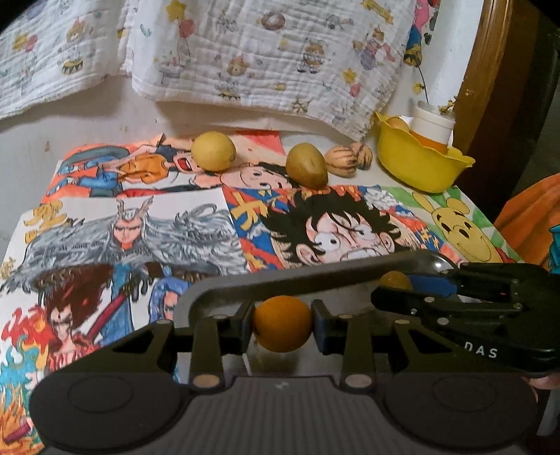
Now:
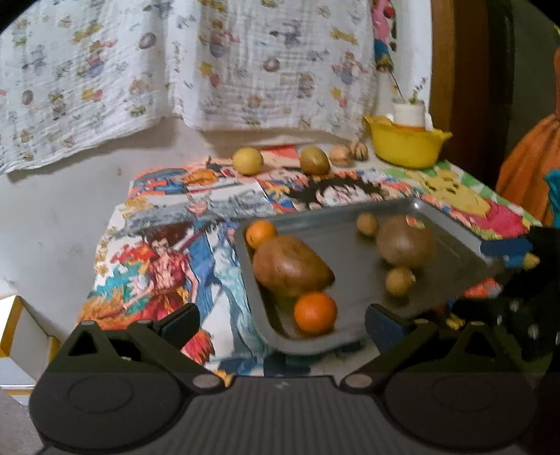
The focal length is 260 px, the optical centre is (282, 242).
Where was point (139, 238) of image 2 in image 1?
[35, 297]
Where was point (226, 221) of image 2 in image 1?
[165, 274]
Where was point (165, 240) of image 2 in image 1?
[68, 311]
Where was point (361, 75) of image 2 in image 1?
[386, 62]
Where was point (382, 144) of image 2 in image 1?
[393, 153]
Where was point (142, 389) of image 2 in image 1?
on the gripper
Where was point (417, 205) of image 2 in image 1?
[440, 266]
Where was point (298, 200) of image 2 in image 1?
[280, 235]
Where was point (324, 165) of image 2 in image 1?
[321, 175]
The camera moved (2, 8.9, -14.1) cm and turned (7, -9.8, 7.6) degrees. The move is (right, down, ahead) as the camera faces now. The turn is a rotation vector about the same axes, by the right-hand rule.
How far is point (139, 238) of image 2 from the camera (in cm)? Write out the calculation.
Same point in image 1: (35, 297)
Lens distortion: too large to triangulate
Depth by eye ≈ 29.3 cm
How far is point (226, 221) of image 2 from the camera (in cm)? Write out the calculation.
Same point in image 1: (165, 274)
Lens distortion: too large to triangulate
Depth by eye ≈ 34.4 cm
